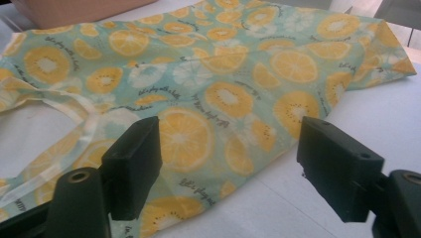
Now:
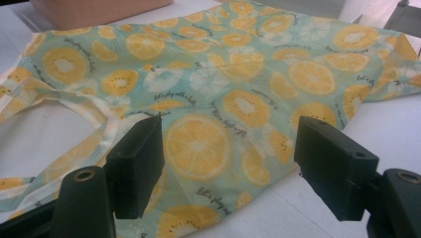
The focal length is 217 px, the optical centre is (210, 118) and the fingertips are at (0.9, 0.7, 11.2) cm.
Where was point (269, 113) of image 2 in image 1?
[252, 103]
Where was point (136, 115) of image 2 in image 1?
[117, 110]
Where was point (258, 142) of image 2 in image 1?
[241, 132]
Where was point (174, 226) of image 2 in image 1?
[158, 218]
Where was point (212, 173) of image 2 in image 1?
[195, 164]
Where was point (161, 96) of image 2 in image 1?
[145, 91]
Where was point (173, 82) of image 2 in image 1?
[157, 77]
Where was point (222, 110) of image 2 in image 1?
[205, 102]
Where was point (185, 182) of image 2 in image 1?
[167, 174]
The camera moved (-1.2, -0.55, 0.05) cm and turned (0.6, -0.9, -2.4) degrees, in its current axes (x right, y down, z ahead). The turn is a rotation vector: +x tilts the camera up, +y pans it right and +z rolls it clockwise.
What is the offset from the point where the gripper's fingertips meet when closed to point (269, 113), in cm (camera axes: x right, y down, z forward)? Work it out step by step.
In image 1: (252, 103)
Lens distortion: small
With the camera's turn undone = (252, 103) rotated by (-0.6, 0.9, 2.4) degrees = (256, 107)
Parallax in x = 256 - 269 = -13 px
Pixels from centre = 256 - 210 = 46 px
Depth = (focal length * move right - pixels from centre * move ahead) / parallax = (217 * (-1.2) - 46 * 0.05) / (-13) = (-260.4 - 2.3) / (-13) = -262.7 / (-13) = 20.2 cm
Right of the camera = (x - centre x) * depth / focal length = (269 - 210) * 20.2 / 217 = 5.5 cm
Down from the camera = (y - centre y) * depth / focal length = (113 - 118) * 20.2 / 217 = -0.5 cm
From the fingertips = (right, down, depth) - fingertips = (5.5, -0.5, 20.2) - (0.9, 0.7, 11.2) = (4.6, -1.2, 9.0) cm
Between the fingers? no
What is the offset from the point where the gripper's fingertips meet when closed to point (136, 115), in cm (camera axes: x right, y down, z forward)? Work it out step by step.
In image 1: (117, 110)
Lens distortion: small
With the camera's turn undone = (117, 110) rotated by (-0.6, 0.9, 2.4) degrees = (121, 109)
Parallax in x = 121 - 136 = -15 px
Pixels from centre = 121 - 210 = -89 px
Depth = (focal length * move right - pixels from centre * move ahead) / parallax = (217 * (-1.2) - (-89) * 0.05) / (-15) = (-260.4 - (-4.45)) / (-15) = -255.95 / (-15) = 17.1 cm
Right of the camera = (x - centre x) * depth / focal length = (136 - 210) * 17.1 / 217 = -5.8 cm
Down from the camera = (y - centre y) * depth / focal length = (115 - 118) * 17.1 / 217 = -0.2 cm
From the fingertips = (right, down, depth) - fingertips = (-5.8, -0.2, 17.1) - (0.9, 0.7, 11.2) = (-6.7, -0.9, 5.9) cm
Between the fingers? no
